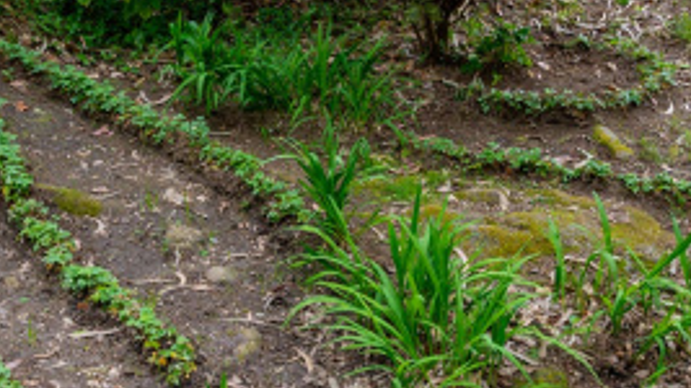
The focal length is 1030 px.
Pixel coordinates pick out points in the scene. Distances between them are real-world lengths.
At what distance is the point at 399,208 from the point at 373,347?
1.05 meters

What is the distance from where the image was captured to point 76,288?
4.17 metres

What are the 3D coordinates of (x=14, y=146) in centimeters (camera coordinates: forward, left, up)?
(500, 160, 23)

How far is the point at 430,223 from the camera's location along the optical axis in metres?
3.99

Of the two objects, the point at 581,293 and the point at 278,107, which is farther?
the point at 278,107

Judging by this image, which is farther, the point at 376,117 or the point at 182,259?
the point at 376,117

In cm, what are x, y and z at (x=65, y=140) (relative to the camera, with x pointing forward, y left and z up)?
(530, 143, 27)

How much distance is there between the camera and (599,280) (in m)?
4.24

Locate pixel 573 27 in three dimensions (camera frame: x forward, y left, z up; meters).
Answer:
(6.81, -1.52, 1.11)

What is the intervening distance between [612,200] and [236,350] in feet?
7.05

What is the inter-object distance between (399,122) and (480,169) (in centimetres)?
58

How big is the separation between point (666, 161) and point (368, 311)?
236cm

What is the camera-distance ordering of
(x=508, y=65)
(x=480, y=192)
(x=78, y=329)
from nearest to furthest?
(x=78, y=329) < (x=480, y=192) < (x=508, y=65)

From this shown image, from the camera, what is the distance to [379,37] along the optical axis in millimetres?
6409

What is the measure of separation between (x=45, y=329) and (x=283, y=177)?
4.84ft

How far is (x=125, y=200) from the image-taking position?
192 inches

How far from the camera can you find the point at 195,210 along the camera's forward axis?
481 cm

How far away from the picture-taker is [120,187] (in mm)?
4960

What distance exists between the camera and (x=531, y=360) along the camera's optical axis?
402cm

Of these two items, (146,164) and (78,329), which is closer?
(78,329)

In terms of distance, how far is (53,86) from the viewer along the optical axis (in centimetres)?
570

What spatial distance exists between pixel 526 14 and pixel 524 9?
0.08 metres

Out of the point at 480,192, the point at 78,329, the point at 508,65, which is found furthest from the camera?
the point at 508,65
